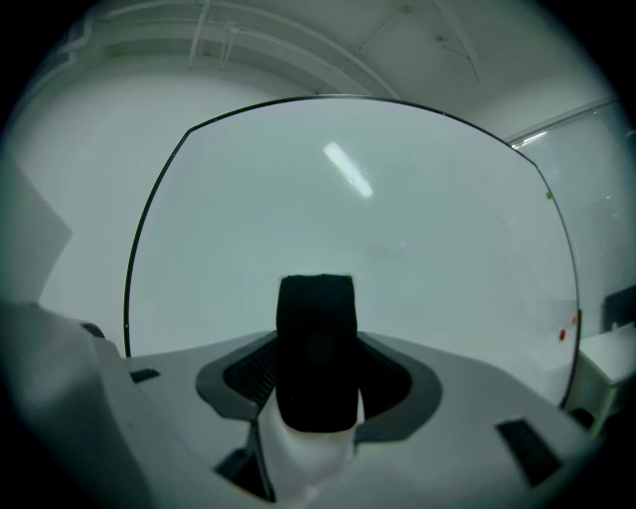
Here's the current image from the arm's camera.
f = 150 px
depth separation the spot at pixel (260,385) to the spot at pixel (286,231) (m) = 0.087
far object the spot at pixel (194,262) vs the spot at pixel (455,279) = spot at pixel (194,262)
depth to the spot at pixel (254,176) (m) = 0.170
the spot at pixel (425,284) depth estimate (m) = 0.125
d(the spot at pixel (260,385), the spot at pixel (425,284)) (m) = 0.153
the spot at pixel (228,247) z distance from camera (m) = 0.147
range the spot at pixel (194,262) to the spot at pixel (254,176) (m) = 0.129
